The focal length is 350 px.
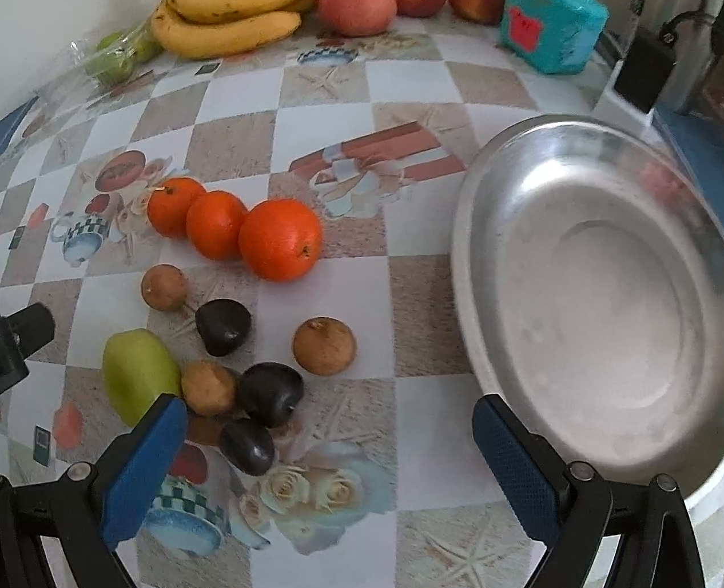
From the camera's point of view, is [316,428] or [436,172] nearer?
[316,428]

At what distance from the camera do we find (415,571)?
0.120m

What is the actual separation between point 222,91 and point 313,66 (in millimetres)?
77

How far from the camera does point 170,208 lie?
164 millimetres

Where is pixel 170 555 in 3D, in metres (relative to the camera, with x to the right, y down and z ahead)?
(-0.092, 0.132, 0.119)

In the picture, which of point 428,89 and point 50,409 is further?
point 428,89

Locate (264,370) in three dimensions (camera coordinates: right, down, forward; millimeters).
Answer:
(-40, 32, 139)

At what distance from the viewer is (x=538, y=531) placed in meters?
0.062

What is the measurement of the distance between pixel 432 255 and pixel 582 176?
12.6 cm

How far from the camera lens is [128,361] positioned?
126 mm

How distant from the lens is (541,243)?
0.583 feet

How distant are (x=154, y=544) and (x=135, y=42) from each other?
0.442m

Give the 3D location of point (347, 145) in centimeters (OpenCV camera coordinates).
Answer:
(-0.8, -9.3, 20.6)

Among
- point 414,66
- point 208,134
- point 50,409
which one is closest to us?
point 50,409

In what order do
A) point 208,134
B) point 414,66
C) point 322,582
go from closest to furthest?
point 322,582
point 208,134
point 414,66

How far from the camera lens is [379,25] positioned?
0.811 feet

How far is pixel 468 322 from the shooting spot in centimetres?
13.0

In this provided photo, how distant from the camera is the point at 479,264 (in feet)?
0.506

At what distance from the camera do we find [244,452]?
0.124 m

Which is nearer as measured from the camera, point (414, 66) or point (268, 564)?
point (268, 564)

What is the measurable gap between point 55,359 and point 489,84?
373mm

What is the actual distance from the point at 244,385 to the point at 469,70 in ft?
0.926

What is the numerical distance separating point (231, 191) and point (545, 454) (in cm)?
20.5
